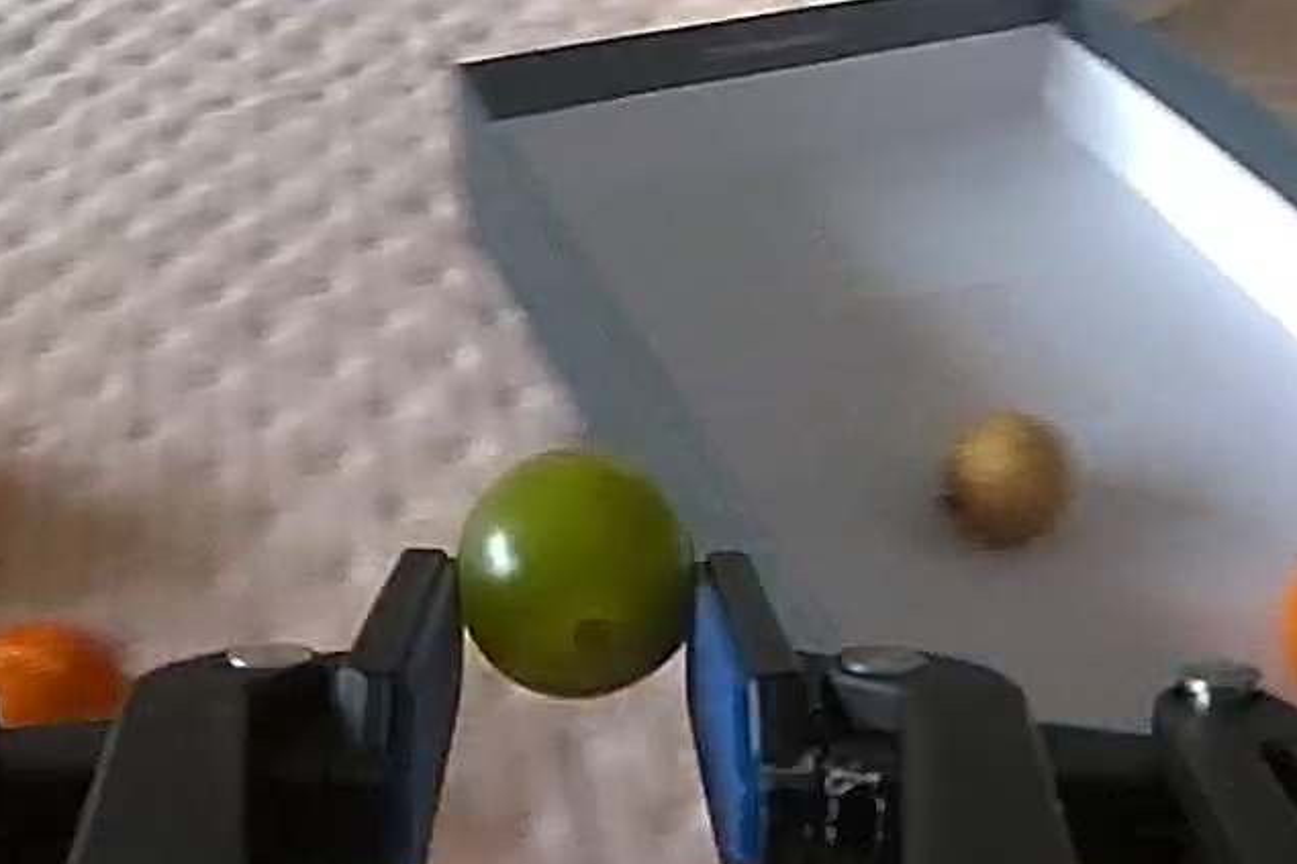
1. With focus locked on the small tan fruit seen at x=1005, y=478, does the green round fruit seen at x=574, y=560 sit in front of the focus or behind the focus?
In front of the focus
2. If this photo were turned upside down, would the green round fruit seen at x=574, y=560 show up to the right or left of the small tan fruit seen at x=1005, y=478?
Right
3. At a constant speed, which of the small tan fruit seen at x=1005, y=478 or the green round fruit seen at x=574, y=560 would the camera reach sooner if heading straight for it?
The green round fruit
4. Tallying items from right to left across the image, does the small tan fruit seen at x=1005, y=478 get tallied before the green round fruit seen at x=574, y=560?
Yes
